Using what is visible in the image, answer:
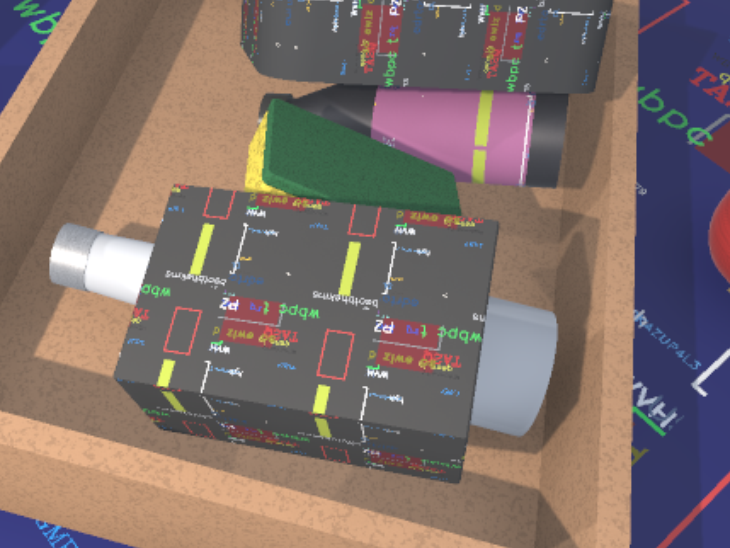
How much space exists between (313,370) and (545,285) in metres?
0.225

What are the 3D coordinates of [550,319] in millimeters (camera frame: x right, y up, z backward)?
(82, -21, -398)

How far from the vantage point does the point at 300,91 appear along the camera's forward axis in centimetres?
54.6

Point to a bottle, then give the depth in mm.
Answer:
(453, 128), 431 mm

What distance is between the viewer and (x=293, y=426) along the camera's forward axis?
1.006 feet

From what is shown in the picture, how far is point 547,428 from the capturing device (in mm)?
426

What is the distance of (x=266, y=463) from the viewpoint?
15.46 inches

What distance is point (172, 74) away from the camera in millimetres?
537

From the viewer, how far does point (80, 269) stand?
1.288 ft

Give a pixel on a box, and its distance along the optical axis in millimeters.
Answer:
(313, 329), 301 millimeters

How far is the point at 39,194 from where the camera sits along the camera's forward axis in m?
0.437

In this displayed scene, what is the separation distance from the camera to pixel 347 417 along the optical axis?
285mm

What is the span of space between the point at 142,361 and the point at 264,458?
0.114m

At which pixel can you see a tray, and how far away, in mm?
[422,29], 392 mm

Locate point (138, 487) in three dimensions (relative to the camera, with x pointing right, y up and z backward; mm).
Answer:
(-83, -78, -307)
